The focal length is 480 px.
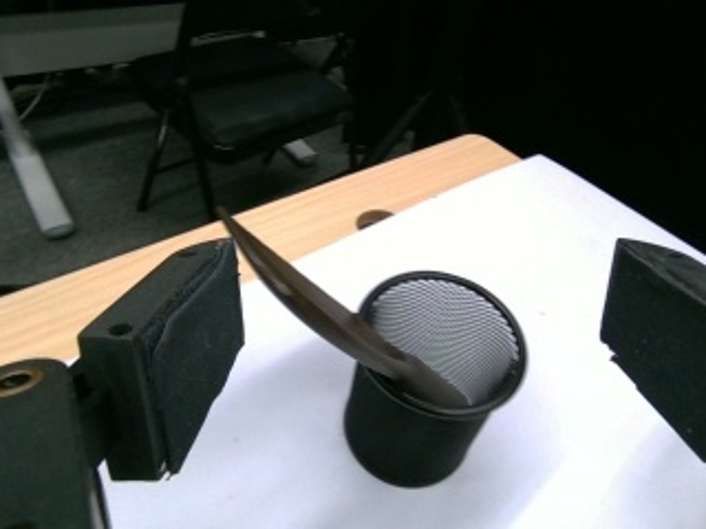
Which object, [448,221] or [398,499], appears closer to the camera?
[398,499]

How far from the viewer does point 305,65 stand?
119.8 centimetres

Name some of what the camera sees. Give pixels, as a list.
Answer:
- mesh cup (415,435)

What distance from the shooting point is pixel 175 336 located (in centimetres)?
7.7

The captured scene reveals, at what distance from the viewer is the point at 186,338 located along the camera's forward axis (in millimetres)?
81

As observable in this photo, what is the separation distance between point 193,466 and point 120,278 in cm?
18.6

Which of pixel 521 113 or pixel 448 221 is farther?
pixel 521 113

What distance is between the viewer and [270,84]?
3.616 feet

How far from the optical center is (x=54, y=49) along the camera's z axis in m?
1.337

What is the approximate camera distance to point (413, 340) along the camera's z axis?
0.284 m

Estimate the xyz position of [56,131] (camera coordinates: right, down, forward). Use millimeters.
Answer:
(-951, -431, 1607)

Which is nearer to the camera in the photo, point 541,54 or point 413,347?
point 413,347

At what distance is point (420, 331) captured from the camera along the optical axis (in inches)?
11.13

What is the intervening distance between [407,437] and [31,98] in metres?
1.878

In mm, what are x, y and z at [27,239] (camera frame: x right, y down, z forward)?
(-814, -64, 1260)

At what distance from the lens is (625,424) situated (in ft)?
1.069

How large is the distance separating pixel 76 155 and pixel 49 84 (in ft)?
1.356

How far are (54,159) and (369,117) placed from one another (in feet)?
3.178
